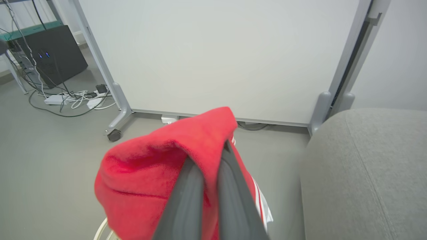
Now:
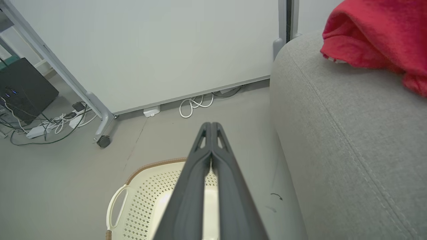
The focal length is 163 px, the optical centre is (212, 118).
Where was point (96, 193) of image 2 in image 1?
[90, 190]
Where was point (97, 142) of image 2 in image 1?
[108, 135]
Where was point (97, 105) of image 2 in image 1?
[120, 97]
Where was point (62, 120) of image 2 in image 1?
[81, 96]
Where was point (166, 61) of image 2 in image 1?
[202, 78]
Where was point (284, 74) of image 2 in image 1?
[337, 154]
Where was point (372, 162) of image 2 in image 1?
out of view
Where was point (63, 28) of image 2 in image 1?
[111, 17]
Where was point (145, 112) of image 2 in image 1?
[163, 118]
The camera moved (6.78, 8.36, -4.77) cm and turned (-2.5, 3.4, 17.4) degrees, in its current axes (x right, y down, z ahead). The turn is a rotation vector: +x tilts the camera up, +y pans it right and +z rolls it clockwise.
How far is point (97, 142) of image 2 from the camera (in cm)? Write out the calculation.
Same point in image 1: (108, 135)
Lens distortion: small
Without the rotation = (108, 135) rotated by (2.5, -3.4, -17.4) degrees = (104, 161)
Disparity in y = 161 - 142 = 19 px
Pixels from centre = 161 - 118 = 43 px
Depth = (focal length * move down - pixels from centre * move ahead) / disparity = (163 * 8.36 - 43 * (-4.77)) / 19 = (1362.68 - (-205.11)) / 19 = 1567.79 / 19 = 82.5 cm
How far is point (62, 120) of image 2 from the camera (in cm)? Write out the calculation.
Same point in image 1: (81, 96)
Lens distortion: too large to triangulate
Estimated depth ≈ 119.0 cm
